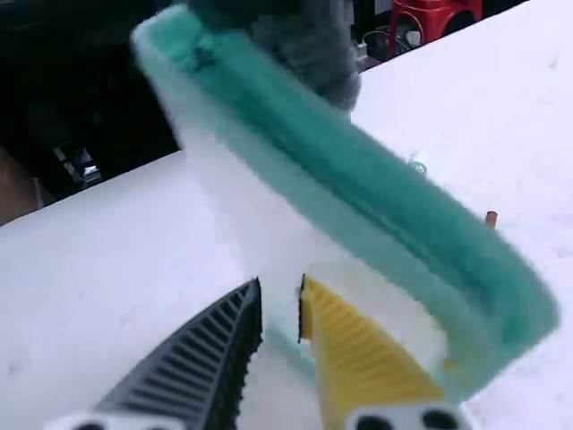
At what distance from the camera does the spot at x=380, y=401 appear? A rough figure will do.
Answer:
roughly 0.08 m
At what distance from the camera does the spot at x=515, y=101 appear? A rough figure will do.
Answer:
roughly 0.42 m
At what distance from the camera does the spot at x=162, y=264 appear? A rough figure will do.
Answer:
roughly 0.39 m
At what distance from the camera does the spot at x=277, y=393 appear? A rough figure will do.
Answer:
roughly 0.26 m
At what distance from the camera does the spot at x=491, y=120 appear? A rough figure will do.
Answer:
roughly 0.41 m
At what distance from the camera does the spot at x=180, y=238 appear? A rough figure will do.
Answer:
roughly 0.40 m
